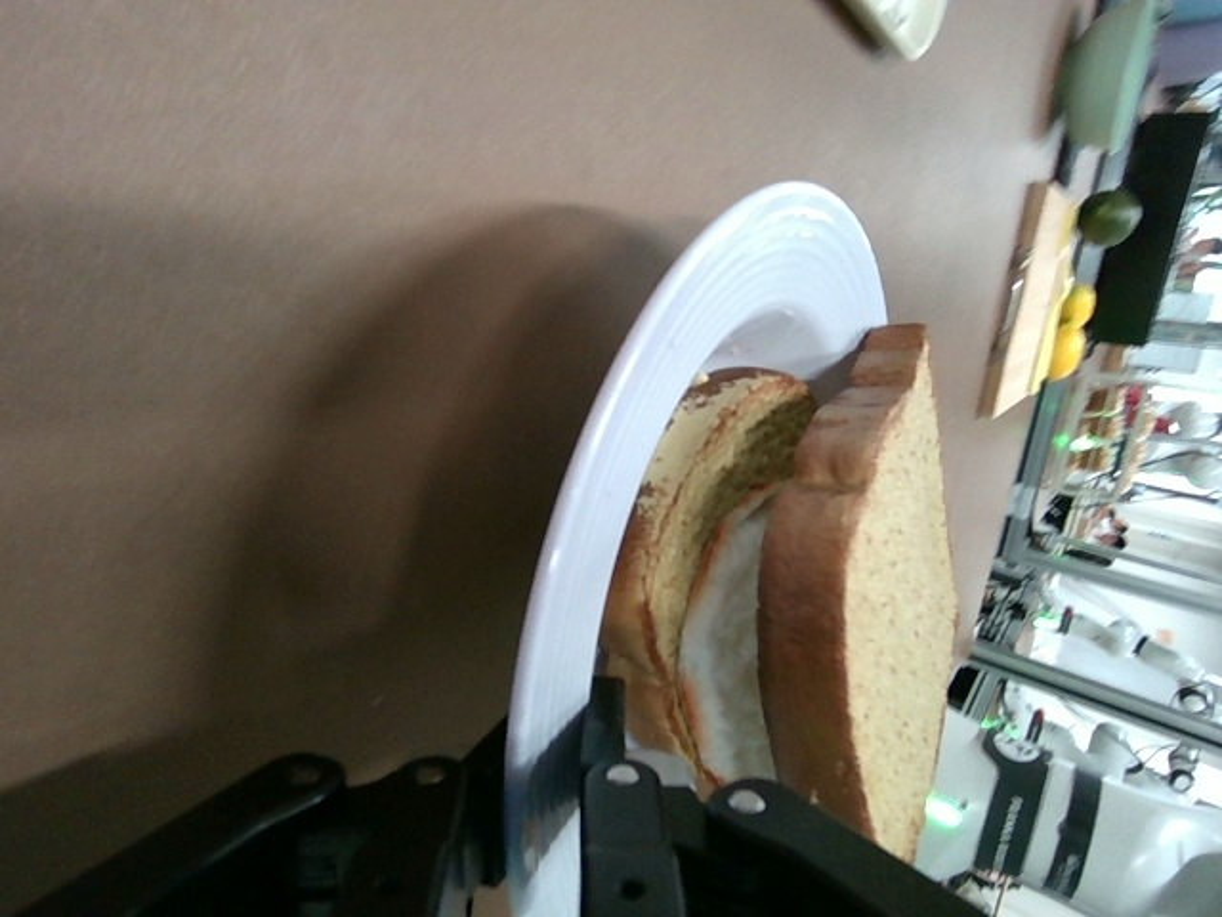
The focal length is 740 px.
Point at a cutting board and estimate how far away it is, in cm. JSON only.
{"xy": [1041, 268], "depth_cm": 79.6}
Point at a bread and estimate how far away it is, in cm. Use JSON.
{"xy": [728, 444], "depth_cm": 19.2}
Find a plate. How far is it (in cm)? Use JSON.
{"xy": [778, 287], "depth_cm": 17.5}
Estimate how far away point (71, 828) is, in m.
0.122
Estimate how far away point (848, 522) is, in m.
0.160
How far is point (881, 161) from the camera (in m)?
0.360
